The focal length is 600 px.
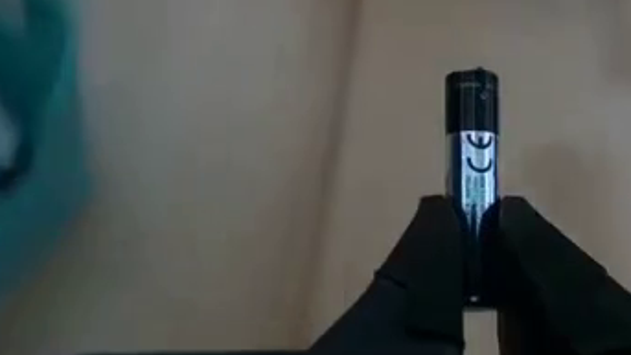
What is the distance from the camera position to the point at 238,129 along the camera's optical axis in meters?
0.171

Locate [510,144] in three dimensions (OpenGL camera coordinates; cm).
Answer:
(5.9, 1.0, -17.4)

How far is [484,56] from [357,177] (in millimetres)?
62

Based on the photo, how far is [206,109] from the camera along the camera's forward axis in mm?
174

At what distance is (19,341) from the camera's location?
146mm

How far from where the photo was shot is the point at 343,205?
16.3 centimetres

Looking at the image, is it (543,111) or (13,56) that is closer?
(13,56)

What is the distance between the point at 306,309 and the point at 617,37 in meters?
0.142

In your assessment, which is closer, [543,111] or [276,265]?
[276,265]

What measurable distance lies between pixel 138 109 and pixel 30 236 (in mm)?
47

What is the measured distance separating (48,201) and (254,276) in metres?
0.049

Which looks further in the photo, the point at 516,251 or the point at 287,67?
the point at 287,67

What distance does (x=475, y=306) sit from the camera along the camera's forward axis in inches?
3.62

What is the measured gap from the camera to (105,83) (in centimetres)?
17.5

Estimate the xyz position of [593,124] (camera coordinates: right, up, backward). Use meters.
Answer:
(0.088, 0.017, -0.179)

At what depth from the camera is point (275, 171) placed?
16.6cm

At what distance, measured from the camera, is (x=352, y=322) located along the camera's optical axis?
65 millimetres

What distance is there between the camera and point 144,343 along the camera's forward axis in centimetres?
14.7

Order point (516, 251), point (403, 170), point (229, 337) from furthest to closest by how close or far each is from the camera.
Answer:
point (403, 170) > point (229, 337) > point (516, 251)

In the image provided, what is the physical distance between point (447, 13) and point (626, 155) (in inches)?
2.92

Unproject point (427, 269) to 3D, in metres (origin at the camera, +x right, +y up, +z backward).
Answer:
(0.014, -0.012, -0.076)

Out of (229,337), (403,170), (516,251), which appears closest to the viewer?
(516,251)

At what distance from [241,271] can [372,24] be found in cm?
8.8
